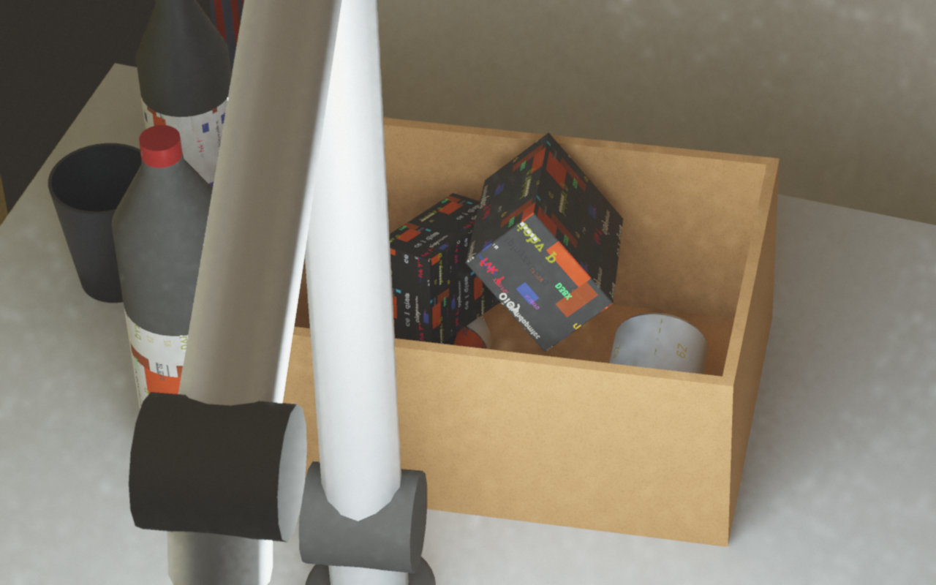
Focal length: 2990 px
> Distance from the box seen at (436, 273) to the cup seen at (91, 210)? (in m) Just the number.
0.36
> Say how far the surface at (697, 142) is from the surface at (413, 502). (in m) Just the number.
0.98
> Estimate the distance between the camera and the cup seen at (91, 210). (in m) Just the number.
2.51
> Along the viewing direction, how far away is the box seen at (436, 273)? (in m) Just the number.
2.30
